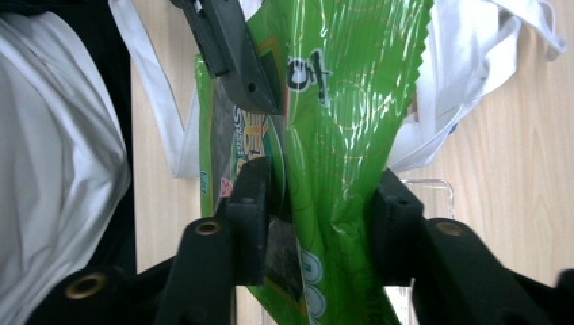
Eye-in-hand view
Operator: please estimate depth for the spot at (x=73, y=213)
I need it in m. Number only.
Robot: 0.327
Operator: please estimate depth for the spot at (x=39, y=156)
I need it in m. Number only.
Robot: 0.302
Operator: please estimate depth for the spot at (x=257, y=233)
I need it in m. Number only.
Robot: 0.073
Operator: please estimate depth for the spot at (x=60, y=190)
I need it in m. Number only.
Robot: 0.310
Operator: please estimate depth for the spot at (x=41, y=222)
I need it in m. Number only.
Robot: 0.305
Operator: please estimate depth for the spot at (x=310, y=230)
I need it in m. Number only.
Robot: 0.081
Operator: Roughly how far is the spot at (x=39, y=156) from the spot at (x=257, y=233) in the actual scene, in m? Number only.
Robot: 0.338
